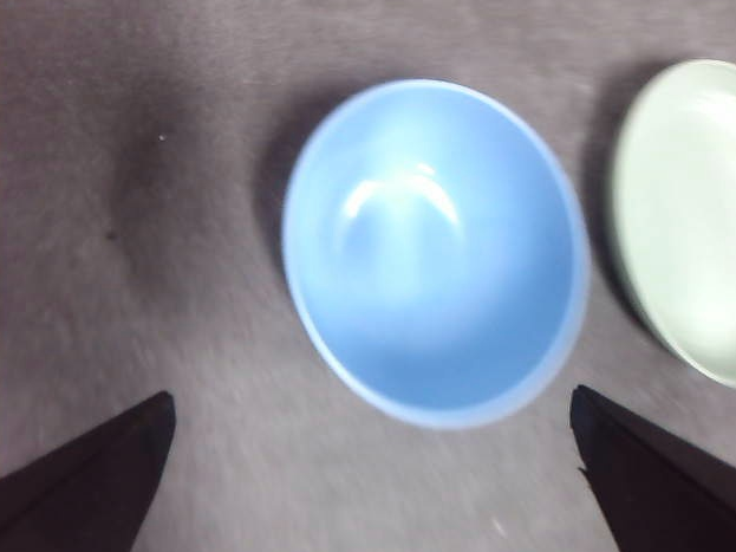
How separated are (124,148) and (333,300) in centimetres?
10.9

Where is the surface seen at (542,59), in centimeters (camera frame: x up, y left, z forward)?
(12.7, -10.2, 31.4)

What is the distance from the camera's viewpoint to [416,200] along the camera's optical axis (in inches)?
10.33

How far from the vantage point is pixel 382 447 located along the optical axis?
0.840 ft

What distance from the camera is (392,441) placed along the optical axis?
0.258m

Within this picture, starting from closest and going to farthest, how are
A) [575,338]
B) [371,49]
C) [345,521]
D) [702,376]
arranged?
[345,521] → [371,49] → [575,338] → [702,376]

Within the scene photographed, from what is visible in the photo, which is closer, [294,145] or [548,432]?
[294,145]

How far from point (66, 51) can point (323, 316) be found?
6.01 inches

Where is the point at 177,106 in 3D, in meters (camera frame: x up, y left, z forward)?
(0.074, 0.083, 0.238)

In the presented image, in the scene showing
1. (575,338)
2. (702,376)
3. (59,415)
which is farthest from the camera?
(702,376)

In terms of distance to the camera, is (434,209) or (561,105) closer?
(434,209)

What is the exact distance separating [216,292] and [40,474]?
0.151 meters

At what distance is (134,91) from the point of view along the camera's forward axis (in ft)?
0.761

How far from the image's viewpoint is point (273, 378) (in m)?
0.240

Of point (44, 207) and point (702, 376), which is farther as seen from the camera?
point (702, 376)

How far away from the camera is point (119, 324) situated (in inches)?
8.66

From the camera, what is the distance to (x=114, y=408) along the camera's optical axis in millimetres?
215

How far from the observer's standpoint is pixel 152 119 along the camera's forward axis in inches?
9.19

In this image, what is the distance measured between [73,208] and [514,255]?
0.637ft

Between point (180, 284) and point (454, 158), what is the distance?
0.137 m

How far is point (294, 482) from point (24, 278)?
0.454 ft

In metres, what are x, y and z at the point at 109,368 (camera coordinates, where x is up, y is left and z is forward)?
(-0.037, 0.103, 0.216)

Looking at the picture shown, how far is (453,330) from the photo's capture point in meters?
0.255
